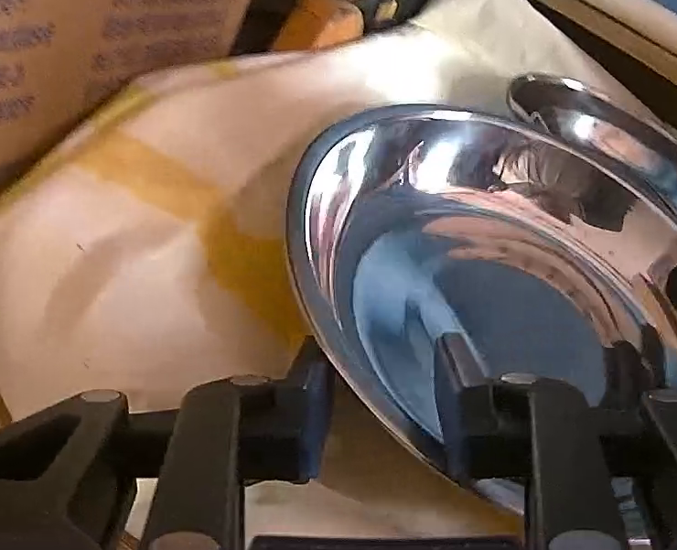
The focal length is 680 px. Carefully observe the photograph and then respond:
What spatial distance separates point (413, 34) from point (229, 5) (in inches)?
5.04

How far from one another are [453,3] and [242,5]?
0.18 m

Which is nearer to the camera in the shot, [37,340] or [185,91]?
[37,340]

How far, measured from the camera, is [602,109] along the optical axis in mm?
364

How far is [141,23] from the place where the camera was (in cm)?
18.7

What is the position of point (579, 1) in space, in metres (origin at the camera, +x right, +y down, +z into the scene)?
(0.143, -0.161, 0.367)

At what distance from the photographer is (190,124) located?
0.18 m

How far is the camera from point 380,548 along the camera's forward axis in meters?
0.07

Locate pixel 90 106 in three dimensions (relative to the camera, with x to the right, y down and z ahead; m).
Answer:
(-0.073, -0.047, 0.187)

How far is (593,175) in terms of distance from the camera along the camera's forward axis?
226 millimetres

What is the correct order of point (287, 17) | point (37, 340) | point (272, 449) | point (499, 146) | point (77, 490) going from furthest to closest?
point (287, 17)
point (499, 146)
point (37, 340)
point (272, 449)
point (77, 490)

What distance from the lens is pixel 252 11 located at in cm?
26.2

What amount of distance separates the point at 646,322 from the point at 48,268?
17.9 cm

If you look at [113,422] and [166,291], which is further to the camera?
[166,291]

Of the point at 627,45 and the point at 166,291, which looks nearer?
the point at 166,291

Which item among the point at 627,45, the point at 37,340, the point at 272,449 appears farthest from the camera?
the point at 627,45

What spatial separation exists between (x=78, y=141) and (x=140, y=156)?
0.062 ft

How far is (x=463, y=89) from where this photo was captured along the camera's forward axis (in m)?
0.34

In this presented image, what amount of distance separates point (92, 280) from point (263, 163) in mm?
67

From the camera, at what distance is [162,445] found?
9.6 centimetres

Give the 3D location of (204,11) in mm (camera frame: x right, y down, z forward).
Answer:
(-46, -88, 217)

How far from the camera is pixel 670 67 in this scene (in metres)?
0.36

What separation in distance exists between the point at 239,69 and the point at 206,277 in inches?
3.35
